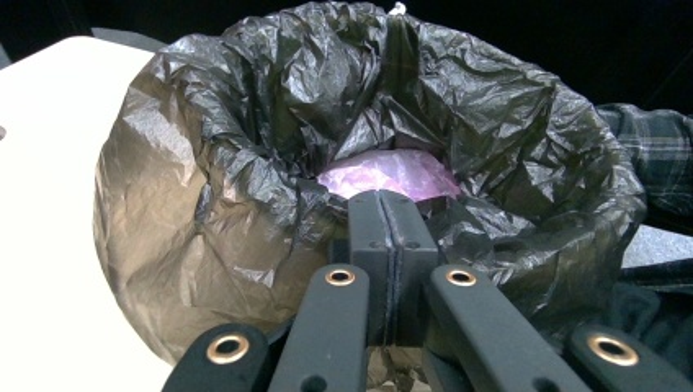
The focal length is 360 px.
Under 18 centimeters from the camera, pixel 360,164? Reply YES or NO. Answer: NO
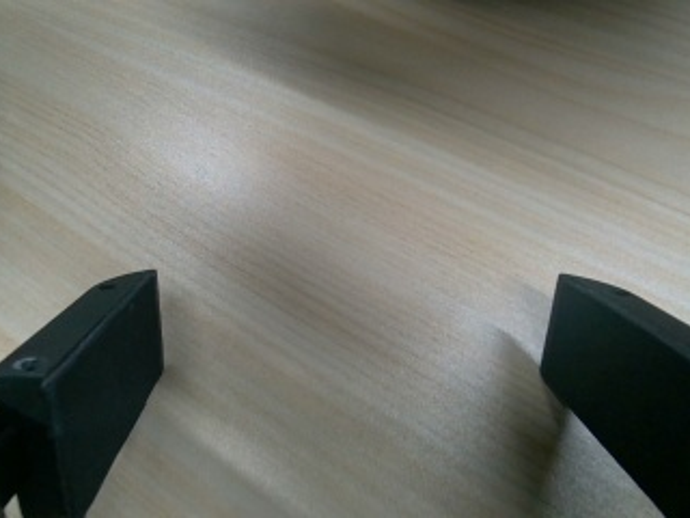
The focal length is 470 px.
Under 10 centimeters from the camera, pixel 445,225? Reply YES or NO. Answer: NO
